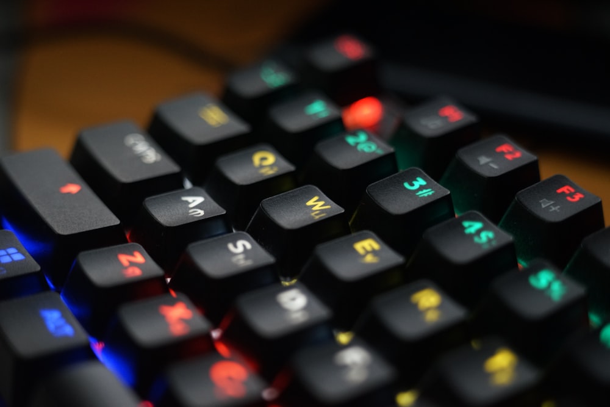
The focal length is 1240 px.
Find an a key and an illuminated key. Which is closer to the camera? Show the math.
A key: pixel (124, 166), depth ≈ 27.5 cm
Illuminated key: pixel (276, 325), depth ≈ 23.4 cm
Comparison: 23.4 < 27.5
Closer: illuminated key
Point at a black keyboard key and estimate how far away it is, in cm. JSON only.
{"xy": [535, 309], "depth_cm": 23.6}
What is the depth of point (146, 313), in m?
0.238
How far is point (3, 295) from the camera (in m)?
0.245
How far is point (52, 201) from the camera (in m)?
0.265
